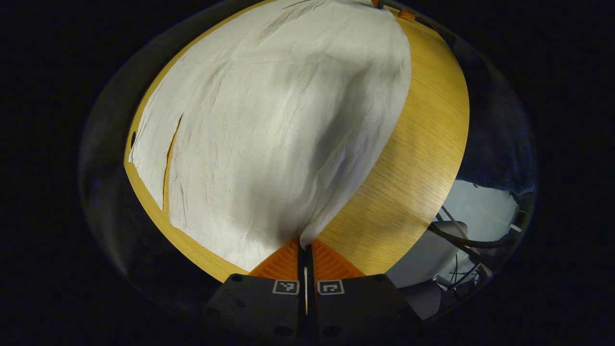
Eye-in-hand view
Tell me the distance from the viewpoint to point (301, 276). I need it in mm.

Estimated at 78 millimeters.

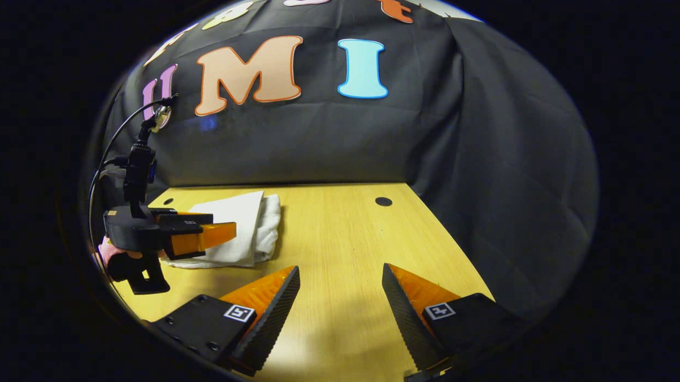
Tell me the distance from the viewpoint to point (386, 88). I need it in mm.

Estimated at 457 millimeters.

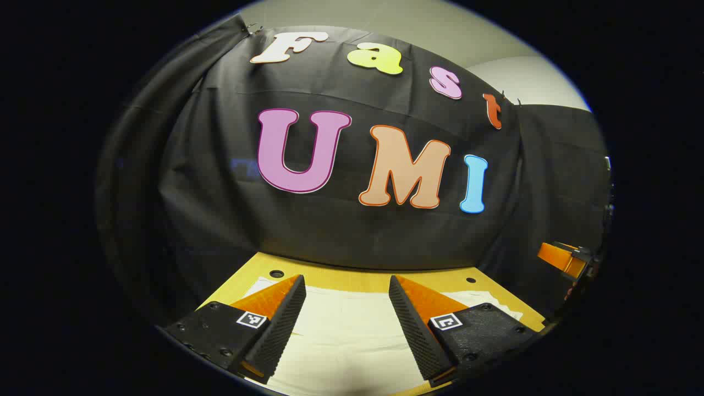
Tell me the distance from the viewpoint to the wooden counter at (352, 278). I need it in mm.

Estimated at 572 millimeters.

